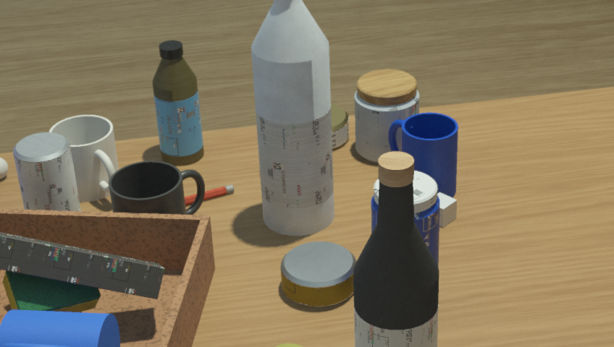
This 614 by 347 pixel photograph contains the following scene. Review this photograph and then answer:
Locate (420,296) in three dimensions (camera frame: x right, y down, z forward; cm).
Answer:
(9.8, 10.6, 102.8)

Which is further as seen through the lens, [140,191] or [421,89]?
[421,89]

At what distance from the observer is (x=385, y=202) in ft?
3.290

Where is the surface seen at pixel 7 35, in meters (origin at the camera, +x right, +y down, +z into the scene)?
(-0.932, -0.429, 3.704)

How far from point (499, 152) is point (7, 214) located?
640 mm

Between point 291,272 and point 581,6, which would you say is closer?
point 291,272

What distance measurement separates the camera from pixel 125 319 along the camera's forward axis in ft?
4.280

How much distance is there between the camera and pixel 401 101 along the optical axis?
1.516m

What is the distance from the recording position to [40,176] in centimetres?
138.3

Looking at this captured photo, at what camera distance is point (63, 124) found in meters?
1.530

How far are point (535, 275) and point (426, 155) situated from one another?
203 mm

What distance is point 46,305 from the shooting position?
4.068 feet

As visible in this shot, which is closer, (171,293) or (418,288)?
(418,288)

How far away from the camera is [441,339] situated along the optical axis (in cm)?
125.9

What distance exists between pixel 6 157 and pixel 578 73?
2.102m

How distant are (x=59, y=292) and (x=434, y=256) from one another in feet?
1.308

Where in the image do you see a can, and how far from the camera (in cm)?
(46, 173), 138.3 cm

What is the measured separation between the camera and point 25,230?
137.2cm
